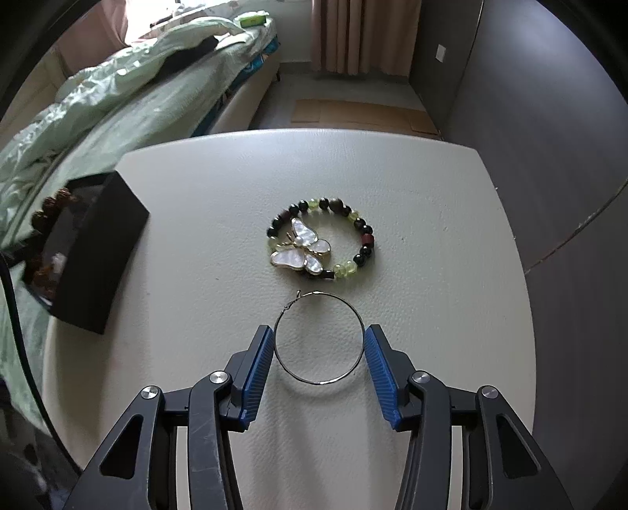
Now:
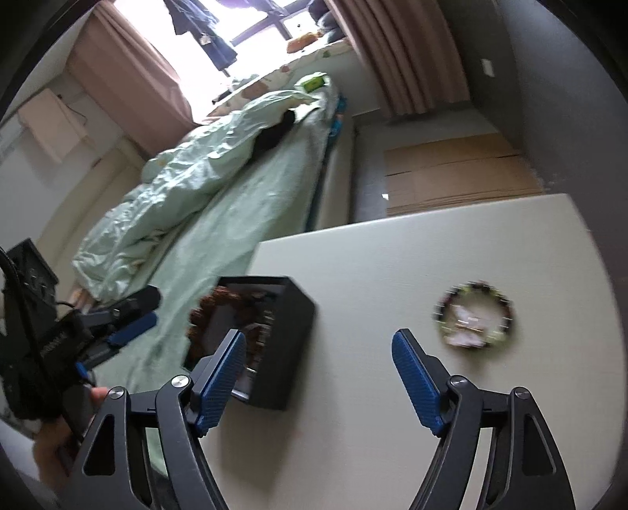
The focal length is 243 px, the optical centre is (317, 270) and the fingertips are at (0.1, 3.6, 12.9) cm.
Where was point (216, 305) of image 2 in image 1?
[57, 208]
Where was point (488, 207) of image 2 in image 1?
[379, 137]
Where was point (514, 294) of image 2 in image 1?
[380, 223]
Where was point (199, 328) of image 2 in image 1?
[40, 234]
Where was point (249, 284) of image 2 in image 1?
[89, 186]
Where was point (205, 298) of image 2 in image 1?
[48, 201]
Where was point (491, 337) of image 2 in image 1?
[337, 266]
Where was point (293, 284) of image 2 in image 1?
[122, 182]
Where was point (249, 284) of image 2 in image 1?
[88, 186]
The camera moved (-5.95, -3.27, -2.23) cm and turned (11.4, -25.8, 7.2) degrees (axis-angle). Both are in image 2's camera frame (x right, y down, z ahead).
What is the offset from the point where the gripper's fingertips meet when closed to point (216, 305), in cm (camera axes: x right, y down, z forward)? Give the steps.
Same point in image 1: (57, 208)
Lens distortion: too large to triangulate
Estimated depth ≈ 23.7 cm
Right of the camera ≈ -10.5 cm
Down from the camera ≈ 3.7 cm
From the fingertips = (right, down, depth) - fingertips = (-10.5, 3.7, 23.7) - (0.1, 3.6, 12.9) = (-10.6, 0.1, 10.8) cm
Between the fingers? no
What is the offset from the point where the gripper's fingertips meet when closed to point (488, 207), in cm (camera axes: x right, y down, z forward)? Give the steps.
Same point in image 1: (379, 137)
Lens distortion: large, but it mostly cancels out here
Without the rotation = (379, 137) rotated by (-11.4, 25.8, -7.2) degrees = (488, 158)
Parallax in y = 158 - 207 = -49 px
Pixels from centre = 158 - 270 = -112 px
Depth = (focal length · move down - pixels from centre · move ahead) / parallax = (243 · (-3.27) - (-112) · (-2.23)) / (-49) = (-794.61 - 249.76) / (-49) = -1044.37 / (-49) = 21.3 cm
Right of the camera ≈ 18.9 cm
Down from the camera ≈ -6.9 cm
From the fingertips = (right, down, depth) - fingertips = (18.9, -6.9, 21.3) - (0.1, 3.6, 12.9) = (18.8, -10.5, 8.4) cm
Between the fingers? no
